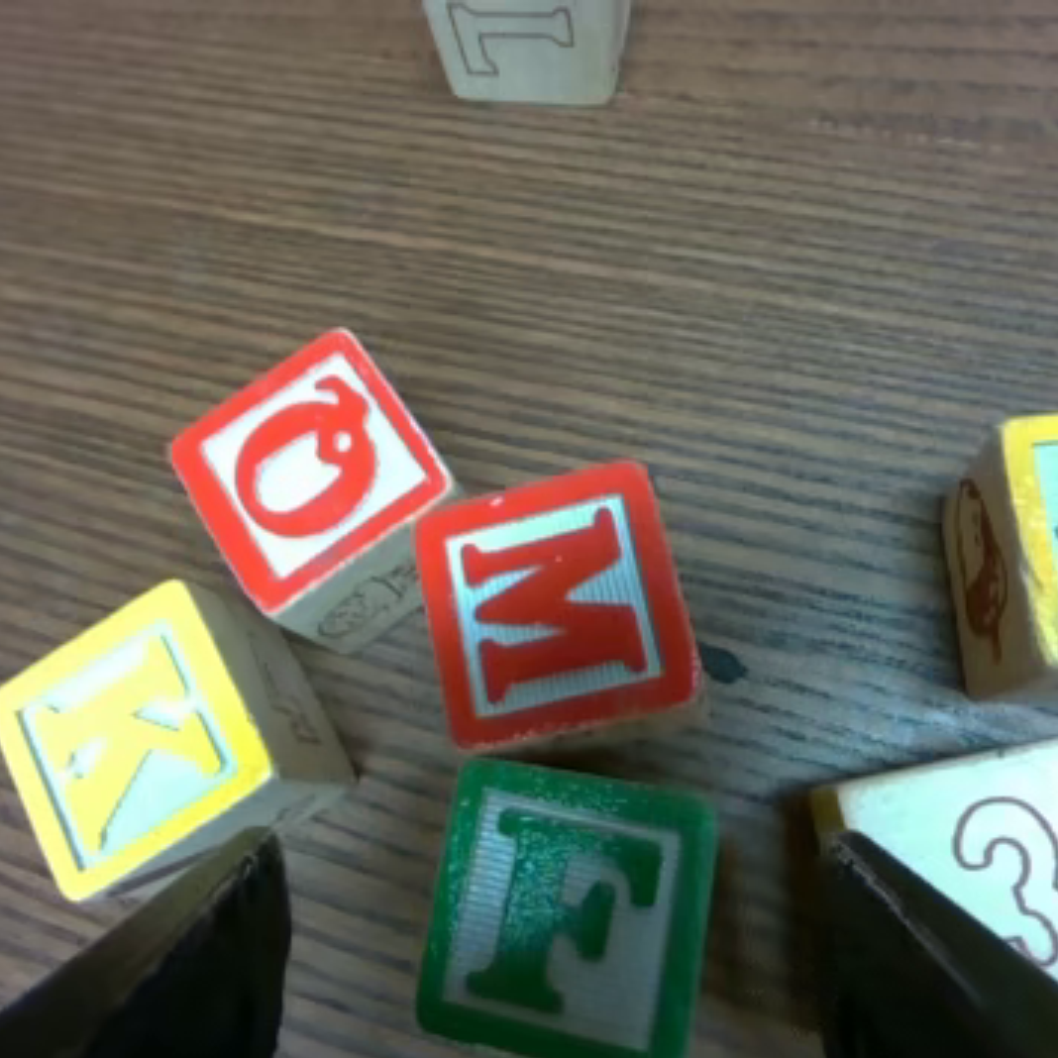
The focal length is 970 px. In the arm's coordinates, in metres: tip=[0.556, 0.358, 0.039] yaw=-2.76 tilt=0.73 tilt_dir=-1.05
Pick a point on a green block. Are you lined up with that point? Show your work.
Green block: pixel (563, 961)
Spot straight below the gripper: (556, 878)
Offset right in the image ~ 0.001 m
Offset up in the image ~ -0.009 m
Image right, in the arm's axes = (cos(yaw), sin(yaw)) = (cos(-2.76), sin(-2.76)) = (-0.928, -0.372)
Image up, in the arm's axes = (-sin(yaw), cos(yaw)) = (0.372, -0.928)
Move = offset right * image right + offset up * image up = 0.001 * (-0.928, -0.372) + (-0.009) * (0.372, -0.928) = (-0.004, 0.008) m
Target = tip + move = (0.556, 0.358) + (-0.004, 0.008) = (0.552, 0.366) m
Length of the move = sqrt((-0.004)**2 + 0.008**2) = 0.009 m
Lined up (within 0.02 m)? 0.009 < 0.02, so yes
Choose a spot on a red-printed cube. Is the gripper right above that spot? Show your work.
Red-printed cube: pixel (310, 471)
Spot straight below the gripper: (556, 878)
Offset right in the image ~ -0.032 m
Offset up in the image ~ 0.049 m
Image right, in the arm's axes = (cos(yaw), sin(yaw)) = (cos(-2.76), sin(-2.76)) = (-0.928, -0.372)
Image up, in the arm's axes = (-sin(yaw), cos(yaw)) = (0.372, -0.928)
Move = offset right * image right + offset up * image up = -0.032 * (-0.928, -0.372) + 0.049 * (0.372, -0.928) = (0.048, -0.034) m
Target = tip + move = (0.556, 0.358) + (0.048, -0.034) = (0.604, 0.324) m
Length of the move = sqrt(0.048**2 + (-0.034)**2) = 0.059 m
Lined up (within 0.02 m)? 0.059 >= 0.02, so no
